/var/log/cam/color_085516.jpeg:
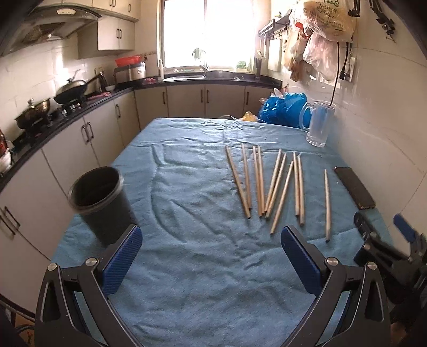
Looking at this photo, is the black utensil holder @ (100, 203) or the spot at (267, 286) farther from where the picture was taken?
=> The spot at (267, 286)
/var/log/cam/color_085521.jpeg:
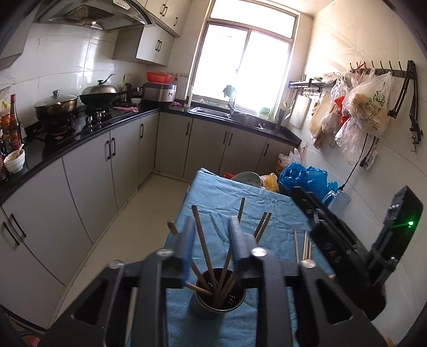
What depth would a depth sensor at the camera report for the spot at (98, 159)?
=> 798 mm
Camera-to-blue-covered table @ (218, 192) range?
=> 606 mm
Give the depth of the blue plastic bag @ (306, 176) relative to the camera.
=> 855 mm
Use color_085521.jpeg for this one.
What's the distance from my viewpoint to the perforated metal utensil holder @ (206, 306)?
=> 185 mm
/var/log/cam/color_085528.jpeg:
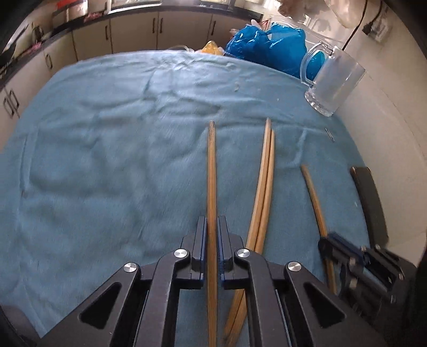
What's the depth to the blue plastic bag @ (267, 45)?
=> 392 mm
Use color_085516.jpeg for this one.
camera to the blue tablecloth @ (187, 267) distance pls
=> 194 mm
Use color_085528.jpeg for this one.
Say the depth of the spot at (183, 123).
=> 171 mm
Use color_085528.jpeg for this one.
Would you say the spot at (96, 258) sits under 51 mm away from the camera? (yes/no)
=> No
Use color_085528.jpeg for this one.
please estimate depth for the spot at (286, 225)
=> 142 mm
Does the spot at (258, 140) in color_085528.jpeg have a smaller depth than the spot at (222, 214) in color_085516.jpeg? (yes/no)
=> Yes
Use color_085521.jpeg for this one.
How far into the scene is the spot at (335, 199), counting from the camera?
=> 553 mm
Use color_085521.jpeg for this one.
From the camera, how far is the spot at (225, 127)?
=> 1489 mm
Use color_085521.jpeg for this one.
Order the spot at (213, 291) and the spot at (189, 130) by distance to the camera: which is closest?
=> The spot at (213, 291)
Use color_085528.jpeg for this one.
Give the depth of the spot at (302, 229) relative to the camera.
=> 144 mm
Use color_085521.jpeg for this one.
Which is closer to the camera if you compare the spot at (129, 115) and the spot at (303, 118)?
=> The spot at (129, 115)
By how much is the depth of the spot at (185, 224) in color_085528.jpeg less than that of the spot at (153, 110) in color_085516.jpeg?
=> 1361 mm
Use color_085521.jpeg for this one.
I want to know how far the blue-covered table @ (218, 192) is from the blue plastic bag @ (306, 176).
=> 595 mm
